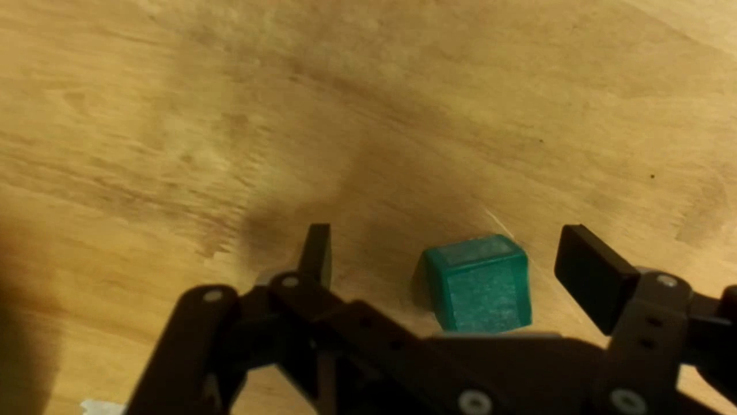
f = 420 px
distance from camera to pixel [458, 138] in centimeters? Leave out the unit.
17.2

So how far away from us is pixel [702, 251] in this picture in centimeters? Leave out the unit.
19.6

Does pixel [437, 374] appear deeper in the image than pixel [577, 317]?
no

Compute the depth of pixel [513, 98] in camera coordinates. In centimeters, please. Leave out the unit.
17.1

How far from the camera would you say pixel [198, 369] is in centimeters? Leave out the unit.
8.3

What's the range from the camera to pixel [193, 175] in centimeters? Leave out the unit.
16.3

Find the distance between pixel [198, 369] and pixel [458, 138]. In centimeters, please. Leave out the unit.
12.8

